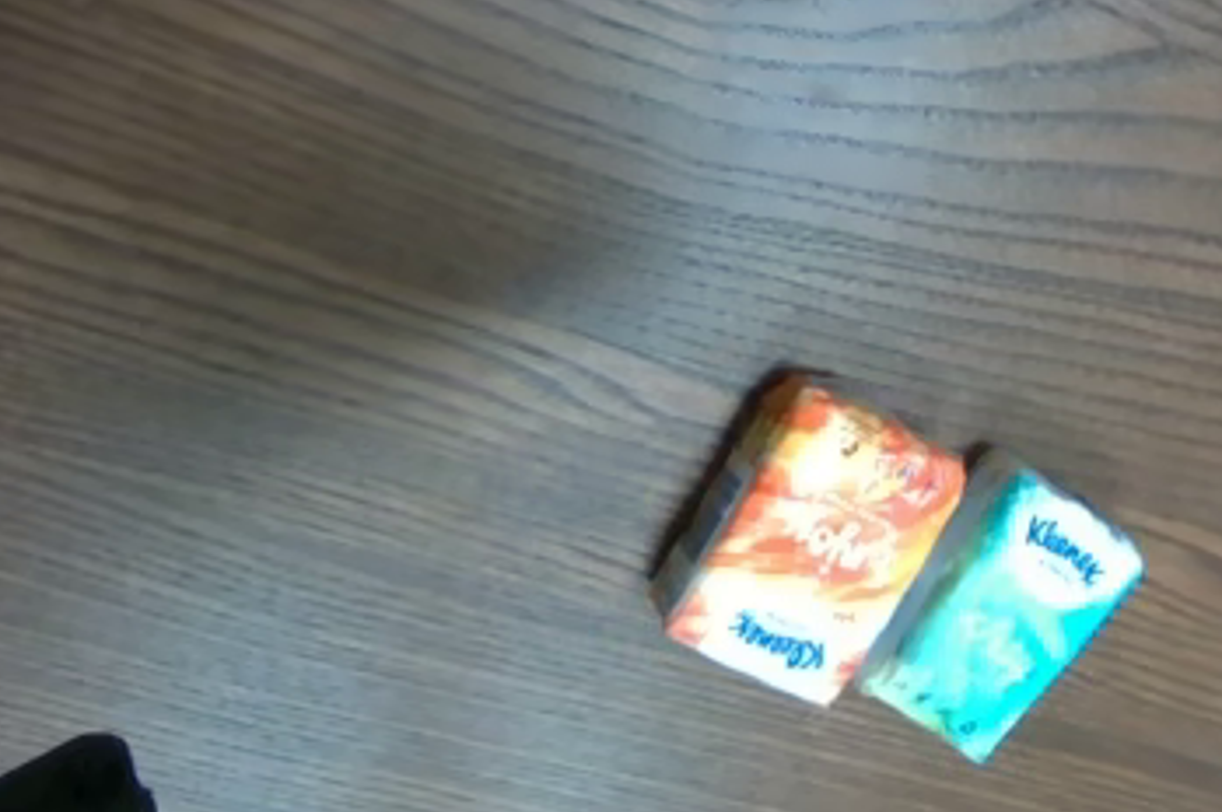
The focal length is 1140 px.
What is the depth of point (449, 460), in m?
0.29
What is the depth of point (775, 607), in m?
0.29
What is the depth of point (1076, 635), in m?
0.31
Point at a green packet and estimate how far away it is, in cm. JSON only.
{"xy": [1031, 575], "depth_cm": 29.8}
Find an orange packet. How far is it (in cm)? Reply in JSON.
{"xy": [828, 502], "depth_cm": 28.4}
